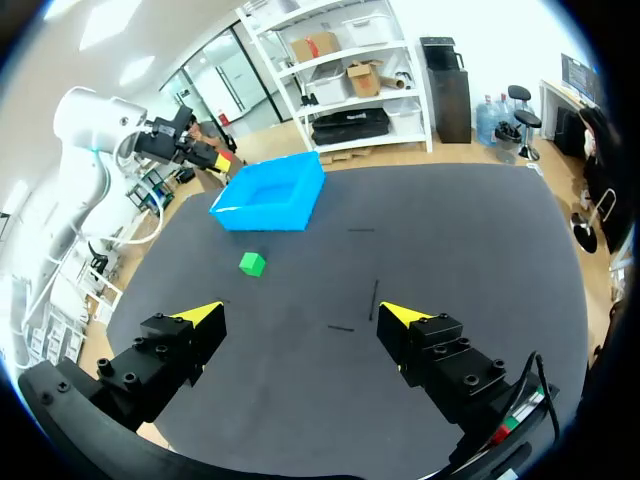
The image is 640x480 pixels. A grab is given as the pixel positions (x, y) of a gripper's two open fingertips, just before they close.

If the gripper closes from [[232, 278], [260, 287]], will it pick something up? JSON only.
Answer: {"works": false, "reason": "misses"}

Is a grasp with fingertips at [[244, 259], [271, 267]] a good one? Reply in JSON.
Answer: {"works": true}

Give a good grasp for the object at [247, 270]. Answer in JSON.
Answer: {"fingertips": [[247, 284], [265, 251]]}

